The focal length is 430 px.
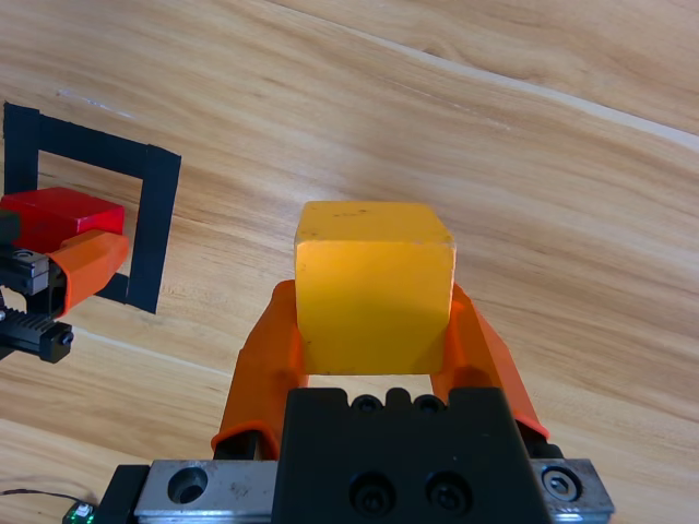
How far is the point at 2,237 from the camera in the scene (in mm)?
166

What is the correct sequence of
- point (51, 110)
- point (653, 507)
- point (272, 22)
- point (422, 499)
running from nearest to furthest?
point (422, 499)
point (272, 22)
point (51, 110)
point (653, 507)

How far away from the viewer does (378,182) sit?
0.780 ft

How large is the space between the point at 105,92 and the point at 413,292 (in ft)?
0.711

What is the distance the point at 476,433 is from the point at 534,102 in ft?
0.657

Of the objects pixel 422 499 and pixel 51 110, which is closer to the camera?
pixel 422 499

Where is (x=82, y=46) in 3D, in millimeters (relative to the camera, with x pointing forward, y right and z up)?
(225, -142, 119)

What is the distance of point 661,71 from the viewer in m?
0.211

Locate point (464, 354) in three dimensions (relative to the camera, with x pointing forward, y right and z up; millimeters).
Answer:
(105, 28, -20)

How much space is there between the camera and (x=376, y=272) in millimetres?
112

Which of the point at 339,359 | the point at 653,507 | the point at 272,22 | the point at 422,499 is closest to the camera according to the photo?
the point at 422,499

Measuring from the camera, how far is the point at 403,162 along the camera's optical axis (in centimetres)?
23.3

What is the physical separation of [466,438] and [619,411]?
0.862 ft

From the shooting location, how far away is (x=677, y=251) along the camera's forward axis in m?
0.239

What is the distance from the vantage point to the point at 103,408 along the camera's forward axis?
0.982ft

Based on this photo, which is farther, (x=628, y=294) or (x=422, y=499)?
(x=628, y=294)

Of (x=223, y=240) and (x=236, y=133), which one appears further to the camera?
(x=223, y=240)

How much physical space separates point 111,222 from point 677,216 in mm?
312

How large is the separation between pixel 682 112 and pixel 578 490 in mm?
225

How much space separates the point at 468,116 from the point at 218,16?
0.452 ft

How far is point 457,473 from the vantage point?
6.6 centimetres

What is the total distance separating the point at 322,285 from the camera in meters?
0.114

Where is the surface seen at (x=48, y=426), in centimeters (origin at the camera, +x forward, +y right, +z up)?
(30.7, -21.8, -11.3)
